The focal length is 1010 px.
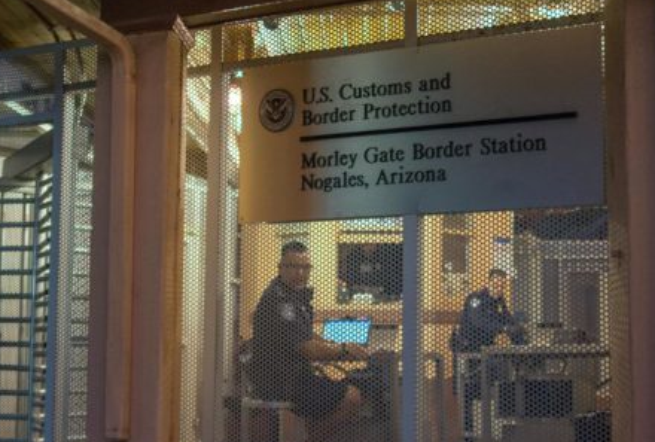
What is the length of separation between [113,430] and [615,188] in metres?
3.09

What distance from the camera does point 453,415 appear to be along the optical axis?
550 centimetres

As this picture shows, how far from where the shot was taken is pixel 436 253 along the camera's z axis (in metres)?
5.64

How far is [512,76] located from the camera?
5.50 meters

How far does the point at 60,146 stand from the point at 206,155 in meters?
1.19

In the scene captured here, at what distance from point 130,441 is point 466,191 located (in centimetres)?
242

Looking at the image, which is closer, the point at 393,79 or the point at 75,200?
the point at 393,79

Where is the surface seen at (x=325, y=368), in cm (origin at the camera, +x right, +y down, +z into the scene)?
(-1, 85, 586)

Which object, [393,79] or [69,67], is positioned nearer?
[393,79]

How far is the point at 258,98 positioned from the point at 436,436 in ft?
7.50

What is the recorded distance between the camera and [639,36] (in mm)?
4859

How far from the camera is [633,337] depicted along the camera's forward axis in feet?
15.4

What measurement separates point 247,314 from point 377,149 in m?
1.26

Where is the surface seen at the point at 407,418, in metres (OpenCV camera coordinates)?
(0.44, 1.09, 5.56)

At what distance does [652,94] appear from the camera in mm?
4791

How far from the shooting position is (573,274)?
5.28 metres

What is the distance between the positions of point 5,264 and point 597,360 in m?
5.11

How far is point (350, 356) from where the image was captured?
5792mm

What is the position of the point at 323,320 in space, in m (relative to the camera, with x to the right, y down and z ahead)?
(-0.02, 0.58, 5.84)

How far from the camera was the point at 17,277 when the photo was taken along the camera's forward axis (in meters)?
8.42
